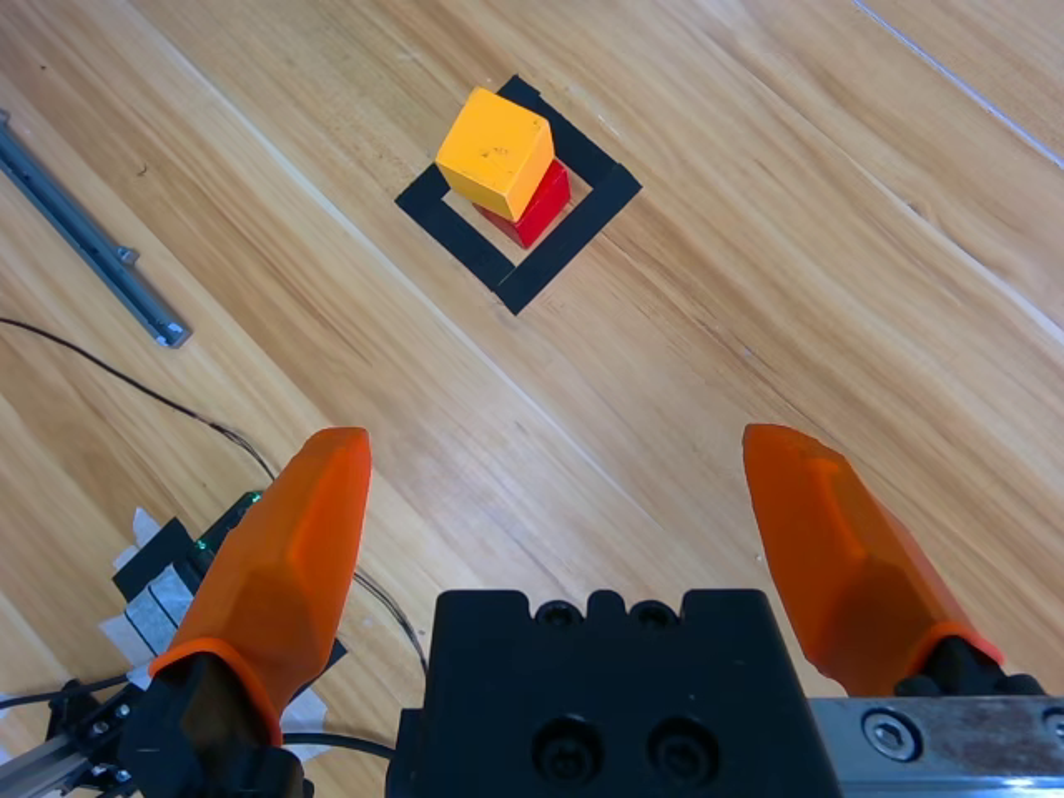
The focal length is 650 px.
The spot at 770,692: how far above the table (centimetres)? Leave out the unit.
28.5
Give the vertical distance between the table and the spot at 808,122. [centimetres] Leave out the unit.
0.0
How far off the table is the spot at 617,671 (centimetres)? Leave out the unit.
28.4
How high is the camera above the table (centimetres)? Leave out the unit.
36.2
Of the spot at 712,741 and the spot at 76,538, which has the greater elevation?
spot at 712,741
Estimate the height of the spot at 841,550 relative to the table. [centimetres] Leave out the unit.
25.0
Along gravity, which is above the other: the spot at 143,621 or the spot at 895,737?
spot at 895,737
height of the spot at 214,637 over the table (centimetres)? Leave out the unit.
27.8
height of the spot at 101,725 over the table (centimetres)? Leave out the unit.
1.8
